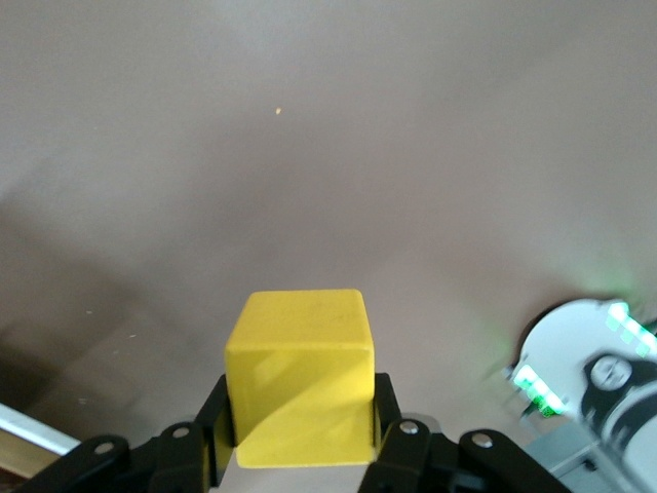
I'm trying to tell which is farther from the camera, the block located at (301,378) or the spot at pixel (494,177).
The spot at pixel (494,177)
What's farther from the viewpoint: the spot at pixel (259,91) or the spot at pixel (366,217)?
The spot at pixel (366,217)
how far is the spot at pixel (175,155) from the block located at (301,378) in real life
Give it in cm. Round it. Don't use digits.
Thirty-three centimetres
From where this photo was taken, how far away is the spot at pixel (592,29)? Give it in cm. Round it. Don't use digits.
Forty centimetres
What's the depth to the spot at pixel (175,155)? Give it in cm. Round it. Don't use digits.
Thirty-nine centimetres
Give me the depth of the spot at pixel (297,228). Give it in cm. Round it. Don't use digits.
Forty-five centimetres
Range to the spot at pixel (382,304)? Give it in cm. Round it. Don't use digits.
Fifty-one centimetres
